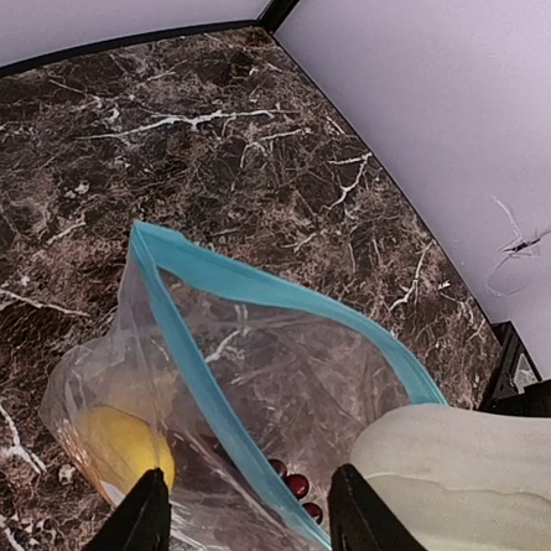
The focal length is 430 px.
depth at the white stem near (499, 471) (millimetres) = 88
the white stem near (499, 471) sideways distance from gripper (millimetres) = 66 right
